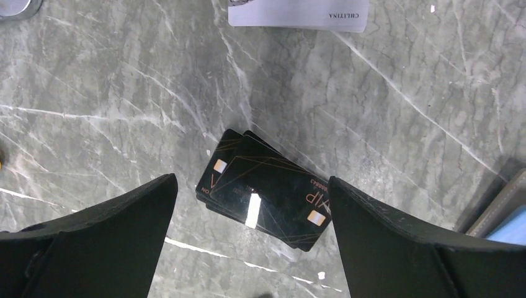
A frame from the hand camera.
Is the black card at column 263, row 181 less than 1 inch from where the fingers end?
no

